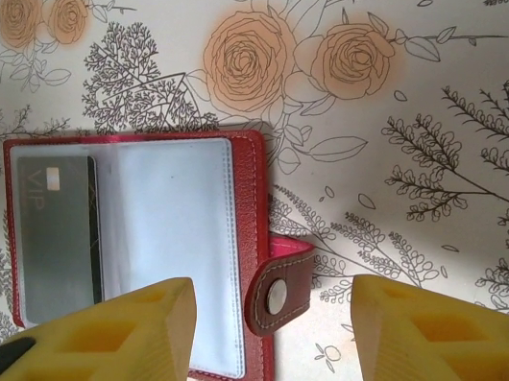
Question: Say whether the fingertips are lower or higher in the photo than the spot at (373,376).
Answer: Higher

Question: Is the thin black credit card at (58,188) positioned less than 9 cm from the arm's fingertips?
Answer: No

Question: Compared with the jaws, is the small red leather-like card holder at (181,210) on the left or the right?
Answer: Left

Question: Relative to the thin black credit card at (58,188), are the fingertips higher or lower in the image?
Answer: Lower

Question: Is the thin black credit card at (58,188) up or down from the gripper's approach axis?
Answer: Down

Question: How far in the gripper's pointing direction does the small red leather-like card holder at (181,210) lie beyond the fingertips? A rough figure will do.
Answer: 0.06 m

